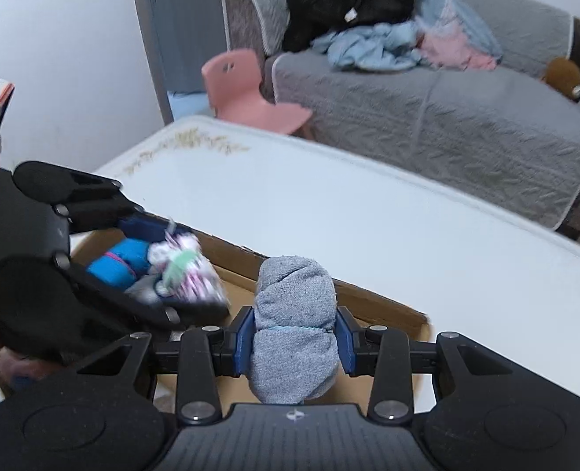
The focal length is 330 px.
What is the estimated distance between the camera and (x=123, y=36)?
1002 mm

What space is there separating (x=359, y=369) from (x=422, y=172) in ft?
3.226

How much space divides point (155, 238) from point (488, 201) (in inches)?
37.69

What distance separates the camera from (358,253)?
295mm

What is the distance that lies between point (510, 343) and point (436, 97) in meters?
0.808

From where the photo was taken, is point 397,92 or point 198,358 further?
point 397,92

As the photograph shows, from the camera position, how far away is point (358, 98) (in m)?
0.942

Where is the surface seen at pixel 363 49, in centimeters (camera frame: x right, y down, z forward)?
(22.7, -58.4, 88.9)

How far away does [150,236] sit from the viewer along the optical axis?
19.7cm

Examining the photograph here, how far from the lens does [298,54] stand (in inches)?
41.60

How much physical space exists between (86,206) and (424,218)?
301 mm

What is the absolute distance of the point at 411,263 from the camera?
0.281m

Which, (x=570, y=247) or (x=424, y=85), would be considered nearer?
(x=570, y=247)

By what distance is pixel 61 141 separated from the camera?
97.9 centimetres

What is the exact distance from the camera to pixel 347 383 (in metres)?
0.200

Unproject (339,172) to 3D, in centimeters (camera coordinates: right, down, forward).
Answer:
(6.0, -7.6, 38.9)

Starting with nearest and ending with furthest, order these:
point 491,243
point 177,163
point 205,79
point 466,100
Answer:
point 491,243 → point 177,163 → point 466,100 → point 205,79

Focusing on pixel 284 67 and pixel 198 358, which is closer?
pixel 198 358

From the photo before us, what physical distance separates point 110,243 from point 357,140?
2.973ft

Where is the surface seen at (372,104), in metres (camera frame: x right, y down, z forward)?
(0.251, -0.404, 0.926)

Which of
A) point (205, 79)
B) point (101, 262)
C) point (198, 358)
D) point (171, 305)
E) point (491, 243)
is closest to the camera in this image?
point (198, 358)

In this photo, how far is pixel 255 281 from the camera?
268 millimetres

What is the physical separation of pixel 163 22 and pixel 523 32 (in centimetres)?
198.2
